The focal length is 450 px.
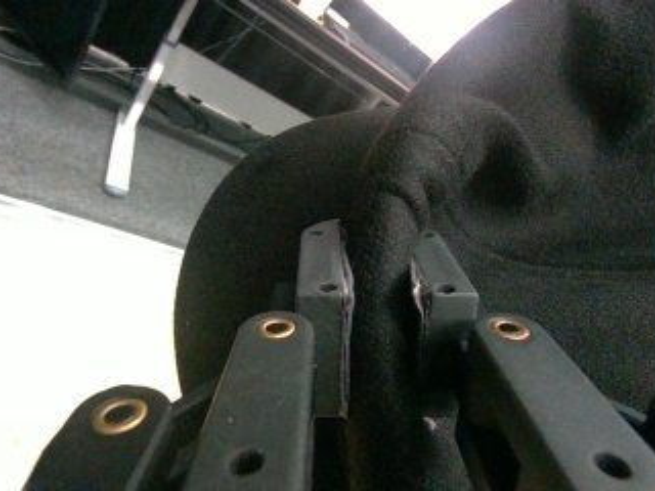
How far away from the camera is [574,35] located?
0.14m

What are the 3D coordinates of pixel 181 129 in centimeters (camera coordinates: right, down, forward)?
(-60.3, -47.6, 182.2)

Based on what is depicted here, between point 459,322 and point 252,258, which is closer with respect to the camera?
point 459,322

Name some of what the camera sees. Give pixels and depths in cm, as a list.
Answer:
- hat (549, 172): 13.6 cm

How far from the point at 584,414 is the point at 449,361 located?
2.7 centimetres

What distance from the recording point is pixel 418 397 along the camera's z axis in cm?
8.2

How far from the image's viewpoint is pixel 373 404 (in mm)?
81

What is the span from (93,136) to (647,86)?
5.316ft

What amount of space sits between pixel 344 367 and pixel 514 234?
86 mm

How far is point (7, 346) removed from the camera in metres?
0.33

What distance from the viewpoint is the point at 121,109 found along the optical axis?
5.411 feet

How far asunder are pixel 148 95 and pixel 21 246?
126.5 cm

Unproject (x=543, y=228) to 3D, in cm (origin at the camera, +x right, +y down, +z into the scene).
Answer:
(7.0, -0.6, 14.3)

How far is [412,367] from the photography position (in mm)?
84

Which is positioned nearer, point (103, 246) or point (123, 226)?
point (103, 246)

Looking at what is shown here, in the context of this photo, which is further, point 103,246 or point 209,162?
point 209,162

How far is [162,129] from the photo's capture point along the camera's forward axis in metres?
1.74

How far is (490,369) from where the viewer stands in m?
0.07
